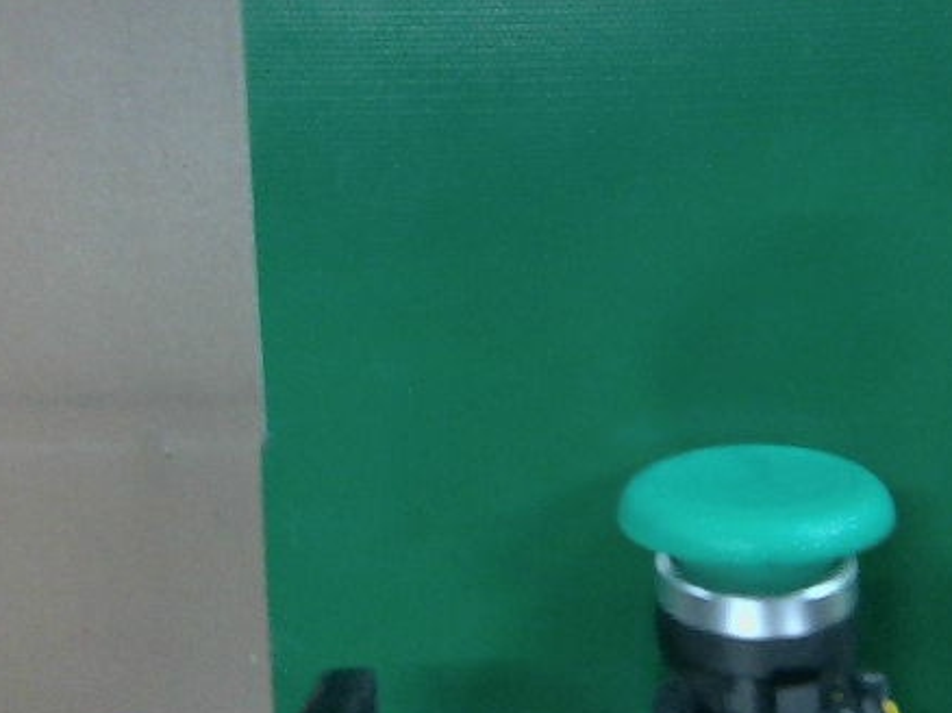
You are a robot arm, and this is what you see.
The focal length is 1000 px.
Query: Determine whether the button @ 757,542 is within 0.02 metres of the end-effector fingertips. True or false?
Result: False.
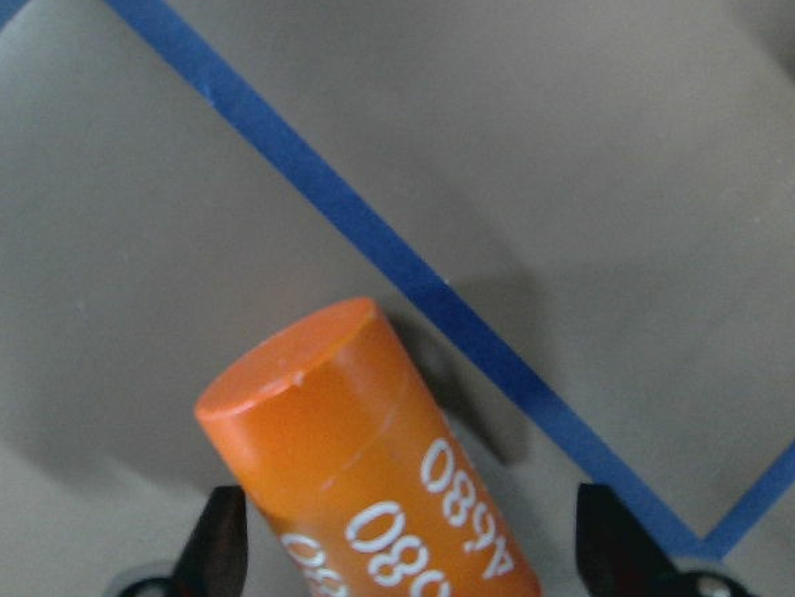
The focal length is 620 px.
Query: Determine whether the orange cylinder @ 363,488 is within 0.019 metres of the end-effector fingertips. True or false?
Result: False.
